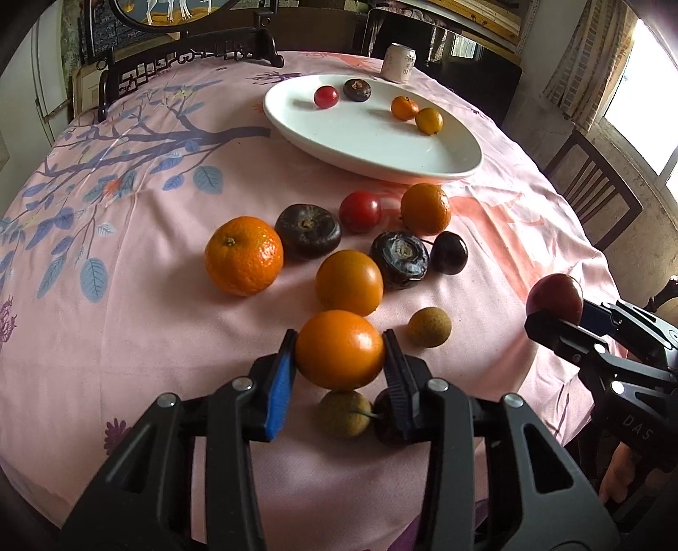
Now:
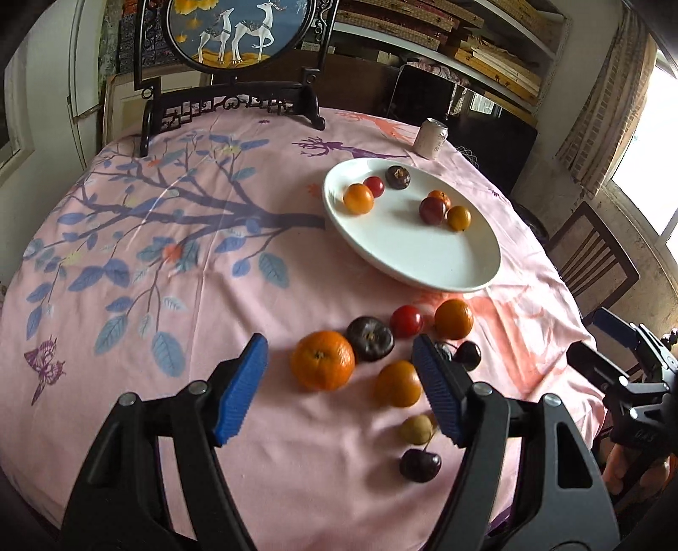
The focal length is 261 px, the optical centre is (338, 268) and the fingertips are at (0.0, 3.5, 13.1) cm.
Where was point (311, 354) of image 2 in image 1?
[220, 242]
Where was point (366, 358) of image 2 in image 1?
[302, 251]
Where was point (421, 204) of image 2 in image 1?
[385, 114]
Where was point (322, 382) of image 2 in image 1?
[234, 275]
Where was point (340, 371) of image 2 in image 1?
[256, 261]
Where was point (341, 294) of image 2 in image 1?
[281, 192]
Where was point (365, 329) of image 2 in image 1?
[300, 216]
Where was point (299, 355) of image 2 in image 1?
[209, 248]
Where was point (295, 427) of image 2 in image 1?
[212, 348]
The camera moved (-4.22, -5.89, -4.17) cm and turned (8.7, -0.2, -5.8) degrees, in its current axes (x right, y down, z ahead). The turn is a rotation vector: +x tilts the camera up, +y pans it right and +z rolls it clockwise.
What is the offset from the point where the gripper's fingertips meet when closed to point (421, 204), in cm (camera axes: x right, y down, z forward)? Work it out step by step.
In image 1: (385, 114)
Lens distortion: too large to triangulate
Estimated depth ≈ 33.6 cm
Right of the camera ≈ 11.3 cm
Down from the camera ≈ -8.7 cm
From the fingertips = (right, down, depth) - fingertips = (11.3, -8.7, 33.6) - (0.0, 3.5, 13.1) = (11.3, -12.2, 20.5) cm
Would closing now pinch that exact spot? no
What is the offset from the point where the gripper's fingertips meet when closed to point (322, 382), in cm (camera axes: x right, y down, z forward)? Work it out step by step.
In image 1: (234, 275)
Lens distortion: small
Without the rotation = (234, 275) rotated by (-8.7, 0.2, 5.8) degrees = (232, 304)
Shift in x = 232 - 322 = -90 px
Pixels from centre = 232 - 338 = -106 px
Depth = (focal length × move right - pixels from centre × move ahead) / shift = (261 × (-4.22) - (-106) × (-4.17)) / (-90) = (-1101.42 - 442.02) / (-90) = -1543.44 / (-90) = 17.1 cm
Right of the camera ≈ -1.2 cm
Down from the camera ≈ 7.9 cm
From the fingertips = (right, down, depth) - fingertips = (-1.2, 7.9, 17.1) - (0.0, 3.5, 13.1) = (-1.2, 4.4, 4.0) cm
Would closing now pinch that exact spot? no
